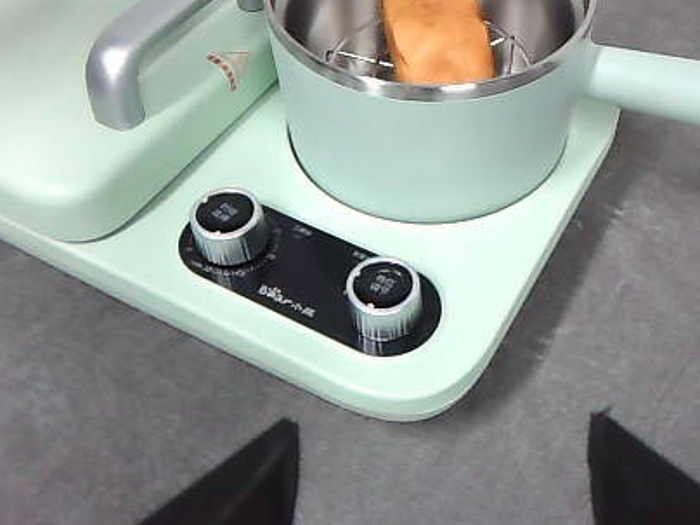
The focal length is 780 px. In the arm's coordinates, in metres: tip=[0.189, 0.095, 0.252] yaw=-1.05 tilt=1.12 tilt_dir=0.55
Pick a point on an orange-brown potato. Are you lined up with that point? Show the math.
Orange-brown potato: at (432, 21)
Where the gripper would land if lowered straight down: below the picture
Gap right in the picture ≈ -0.010 m
Gap up in the picture ≈ 0.262 m
Picture right, in the arm's axes = (cos(yaw), sin(yaw)) = (cos(-1.05), sin(-1.05)) = (0.498, -0.867)
Picture up, in the arm's axes = (-sin(yaw), cos(yaw)) = (0.867, 0.498)
Move = gap right × picture right + gap up × picture up = -0.010 × (0.498, -0.867) + 0.262 × (0.867, 0.498) = (0.222, 0.139) m
Target = tip + move = (0.189, 0.095) + (0.222, 0.139) = (0.411, 0.234) m
Distance to move = √(0.222² + 0.139²) = 0.262 m
Lined up (within 0.02 m)? 0.262 ≥ 0.02, so no
